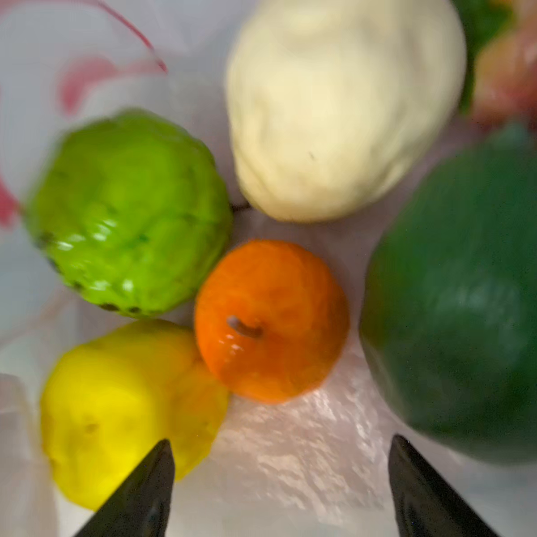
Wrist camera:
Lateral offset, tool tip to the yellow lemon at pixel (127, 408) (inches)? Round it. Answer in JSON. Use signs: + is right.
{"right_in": -2}
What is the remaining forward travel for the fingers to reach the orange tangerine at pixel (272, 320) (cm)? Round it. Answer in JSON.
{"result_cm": 2}
